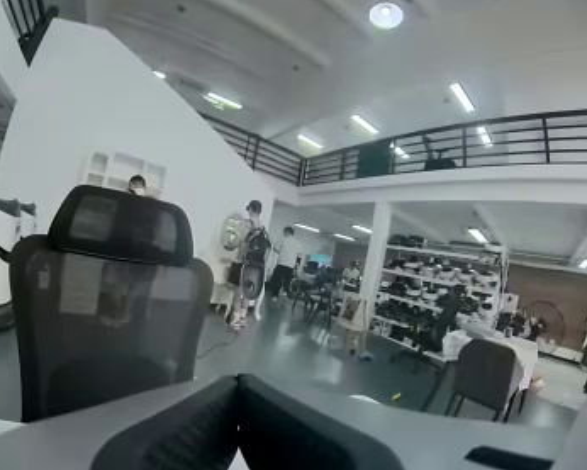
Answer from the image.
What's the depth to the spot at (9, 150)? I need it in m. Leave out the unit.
1.83

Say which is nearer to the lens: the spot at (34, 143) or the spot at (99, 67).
spot at (34, 143)

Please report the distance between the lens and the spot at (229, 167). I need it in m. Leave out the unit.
3.74

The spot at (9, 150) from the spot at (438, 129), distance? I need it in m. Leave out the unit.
6.58

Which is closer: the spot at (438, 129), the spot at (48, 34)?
spot at (48, 34)

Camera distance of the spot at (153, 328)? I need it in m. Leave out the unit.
0.56

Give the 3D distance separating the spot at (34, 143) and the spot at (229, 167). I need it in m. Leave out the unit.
2.69

